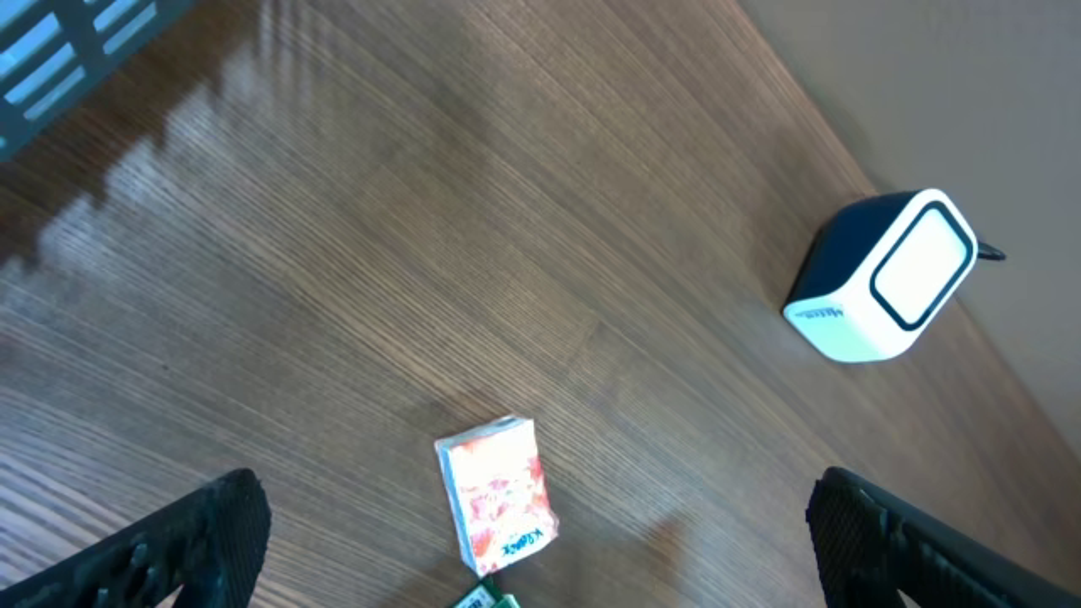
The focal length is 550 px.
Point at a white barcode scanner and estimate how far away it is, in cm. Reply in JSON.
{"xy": [896, 252], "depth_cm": 39.1}
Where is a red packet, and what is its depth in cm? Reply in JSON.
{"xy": [490, 461], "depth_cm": 29.2}
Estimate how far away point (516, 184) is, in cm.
33.8
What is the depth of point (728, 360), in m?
0.414
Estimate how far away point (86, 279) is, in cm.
24.1
